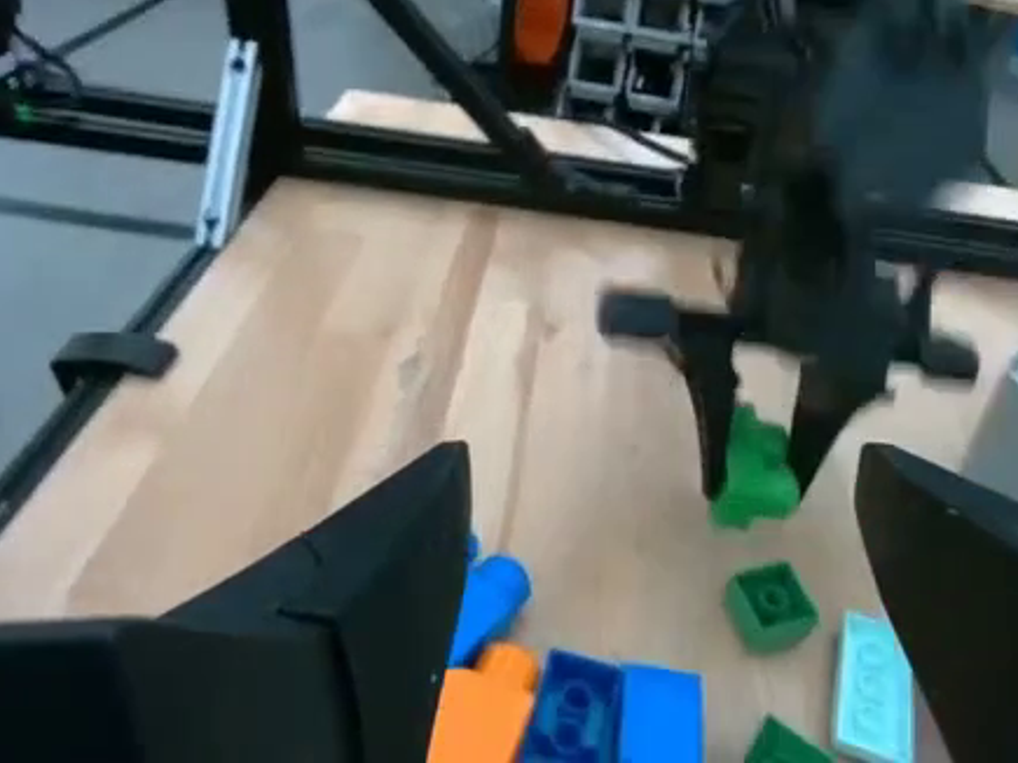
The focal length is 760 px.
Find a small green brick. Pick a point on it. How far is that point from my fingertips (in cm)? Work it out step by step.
Where the fingertips would meet: pixel (672, 473), depth ≈ 10.9 cm
Small green brick: pixel (771, 602), depth ≈ 35.8 cm
Ahead = object depth - fingertip depth = 35.8 - 10.9 = 24.9 cm
Right of the fingertips ≈ 7.1 cm
Down from the fingertips ≈ 10.4 cm
Total distance = sqrt(ahead^2 + right^2 + down^2) = sqrt(24.9^2 + 7.1^2 + 10.4^2) = 27.9 cm
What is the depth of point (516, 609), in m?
0.332
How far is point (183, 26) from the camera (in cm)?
282.4
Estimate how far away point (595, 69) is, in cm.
215.6
